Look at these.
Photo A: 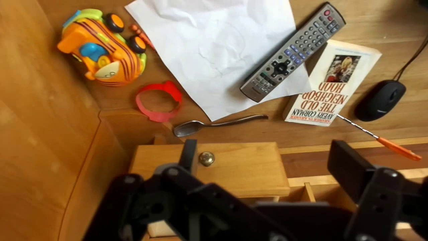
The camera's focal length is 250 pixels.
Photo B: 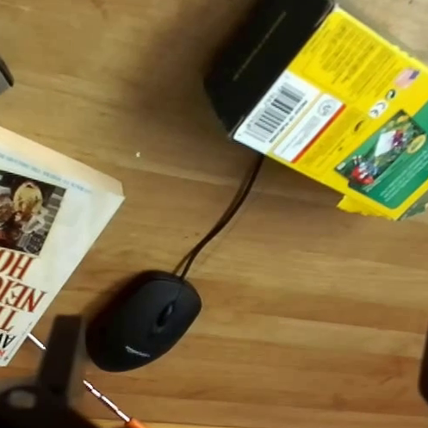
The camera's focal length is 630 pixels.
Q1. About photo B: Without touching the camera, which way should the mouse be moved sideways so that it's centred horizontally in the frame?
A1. right

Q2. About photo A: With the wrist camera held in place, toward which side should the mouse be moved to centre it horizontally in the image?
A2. left

